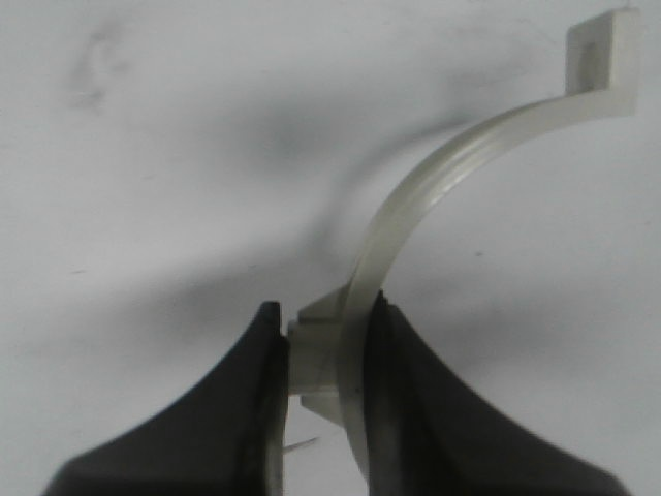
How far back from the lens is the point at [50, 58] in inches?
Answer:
7 inches
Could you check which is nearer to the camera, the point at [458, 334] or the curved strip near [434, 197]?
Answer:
the curved strip near [434, 197]
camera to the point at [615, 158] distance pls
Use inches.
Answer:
8 inches
